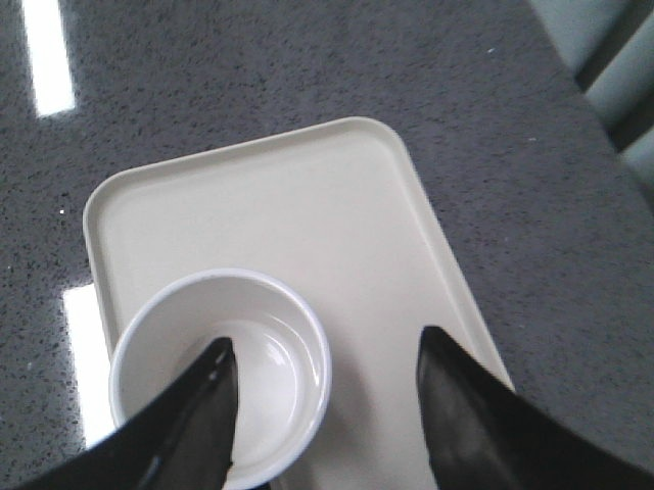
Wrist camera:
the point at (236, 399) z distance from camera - 0.11 m
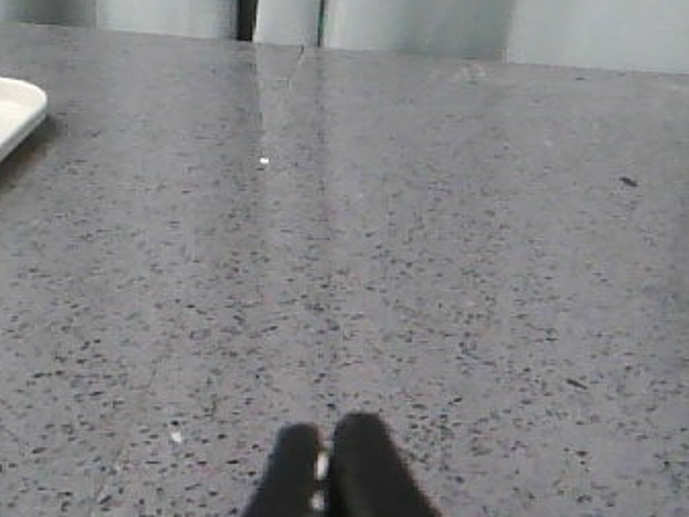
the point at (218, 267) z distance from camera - 0.35 m
